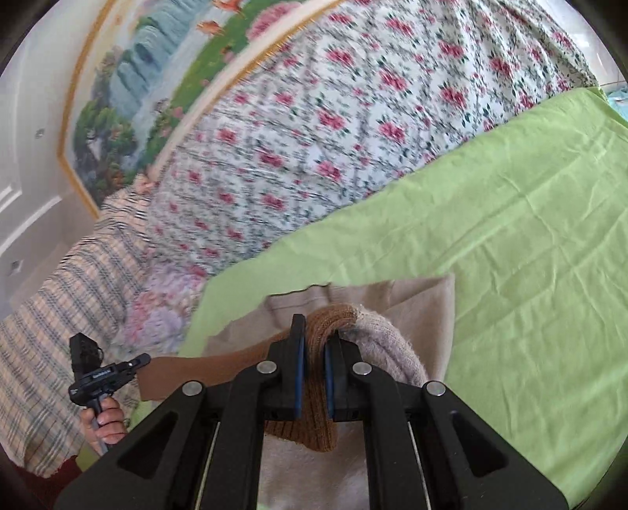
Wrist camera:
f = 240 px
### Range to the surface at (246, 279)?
About 0.574 m.

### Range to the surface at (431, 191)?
About 0.338 m.

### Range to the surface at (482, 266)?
About 0.219 m.

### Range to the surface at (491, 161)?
About 0.275 m.

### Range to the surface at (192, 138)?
About 0.503 m.

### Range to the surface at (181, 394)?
About 0.062 m.

